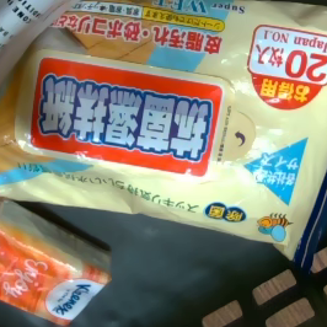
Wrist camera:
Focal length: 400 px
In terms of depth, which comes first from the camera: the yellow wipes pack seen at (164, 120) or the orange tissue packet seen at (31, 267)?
the yellow wipes pack
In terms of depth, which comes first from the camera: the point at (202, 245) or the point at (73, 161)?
the point at (73, 161)
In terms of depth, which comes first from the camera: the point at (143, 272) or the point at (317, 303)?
the point at (317, 303)
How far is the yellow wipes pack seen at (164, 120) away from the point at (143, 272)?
about 4.6 inches
